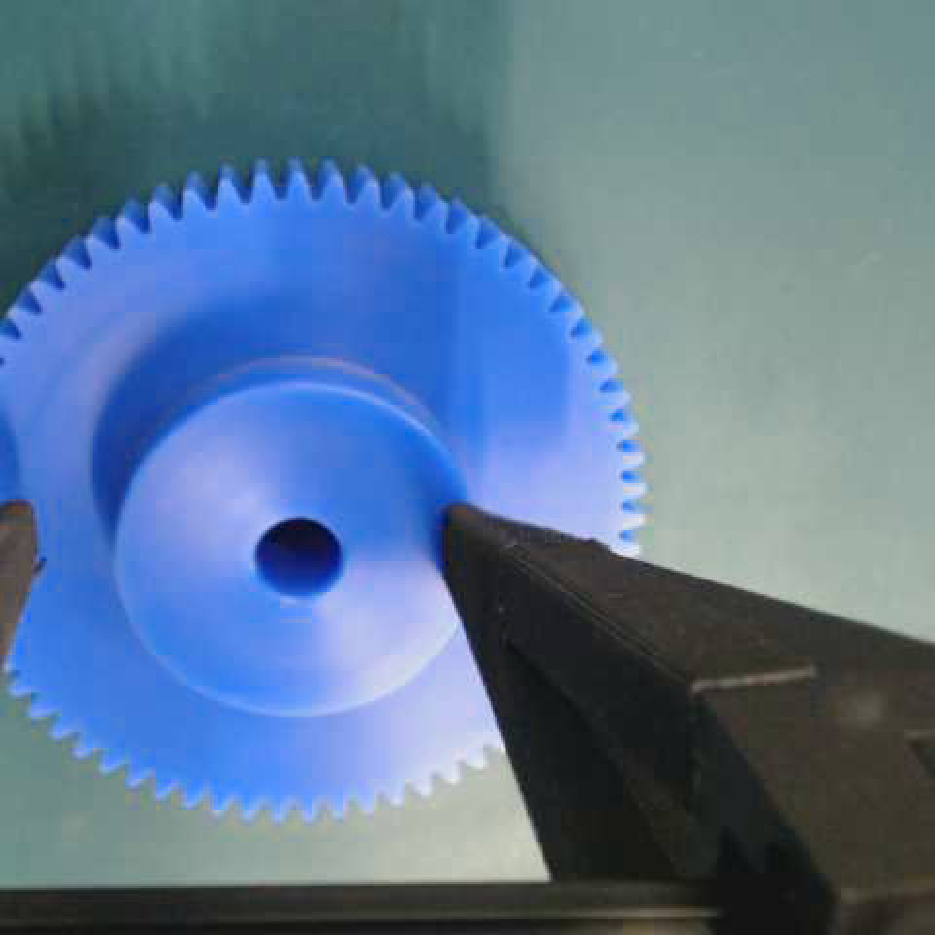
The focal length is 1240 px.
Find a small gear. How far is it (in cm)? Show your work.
Location: (240, 400)
Endpoints: (15, 300), (453, 606)
Apparent span = √((453 − 15)² + (606 − 300)²) = 534 px
True span ≈ 7.4 cm
Distance from the camera = focal length × true span / apparent span = 1240 × 7.4 / 534 = 17.2 cm
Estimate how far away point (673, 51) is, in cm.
17.7
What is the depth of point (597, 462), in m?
0.17
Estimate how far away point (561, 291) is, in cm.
17.4
